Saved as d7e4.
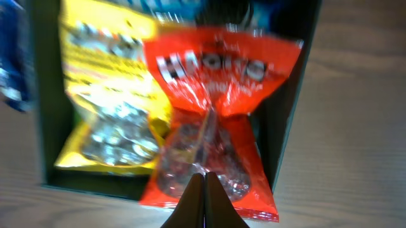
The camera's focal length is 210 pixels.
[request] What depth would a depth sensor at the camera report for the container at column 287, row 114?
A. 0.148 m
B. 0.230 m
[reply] A
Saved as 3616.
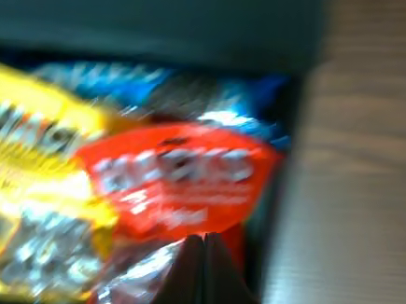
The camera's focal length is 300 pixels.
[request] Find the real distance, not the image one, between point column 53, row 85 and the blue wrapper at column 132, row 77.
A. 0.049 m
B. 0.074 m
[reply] A
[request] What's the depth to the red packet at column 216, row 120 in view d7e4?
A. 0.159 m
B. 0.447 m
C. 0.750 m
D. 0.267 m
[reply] A
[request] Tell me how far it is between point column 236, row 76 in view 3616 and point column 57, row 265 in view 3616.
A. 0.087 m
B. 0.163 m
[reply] B
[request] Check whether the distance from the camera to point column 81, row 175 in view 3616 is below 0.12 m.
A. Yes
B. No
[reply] B
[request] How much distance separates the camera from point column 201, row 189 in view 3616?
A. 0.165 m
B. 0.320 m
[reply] A
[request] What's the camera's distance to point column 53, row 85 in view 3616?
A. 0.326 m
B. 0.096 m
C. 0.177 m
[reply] C
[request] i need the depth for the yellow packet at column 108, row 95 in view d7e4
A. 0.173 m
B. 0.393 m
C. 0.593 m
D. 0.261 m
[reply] A
